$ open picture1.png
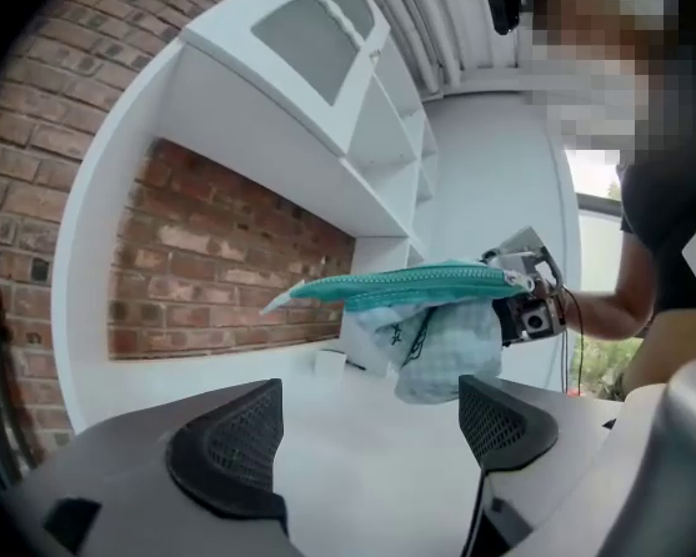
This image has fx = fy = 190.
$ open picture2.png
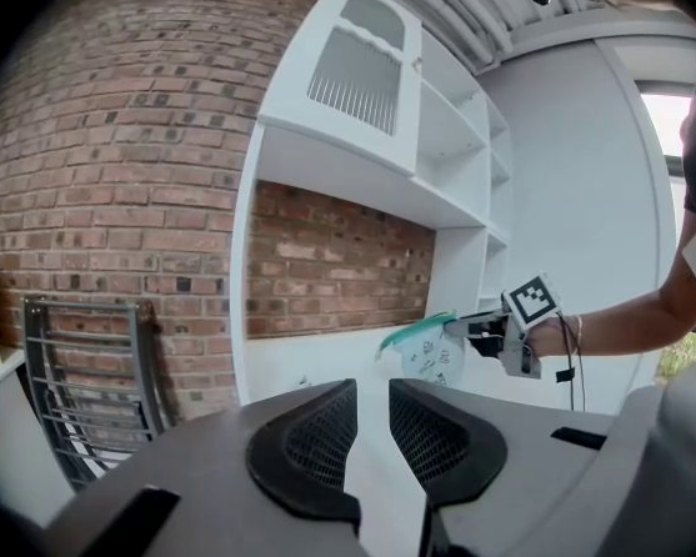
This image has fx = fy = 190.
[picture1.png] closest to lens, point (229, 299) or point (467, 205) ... point (229, 299)
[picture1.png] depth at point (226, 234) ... 45.6 cm
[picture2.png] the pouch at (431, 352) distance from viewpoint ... 31.9 cm
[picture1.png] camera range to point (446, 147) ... 101.0 cm
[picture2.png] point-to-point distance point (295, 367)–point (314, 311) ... 19.6 cm
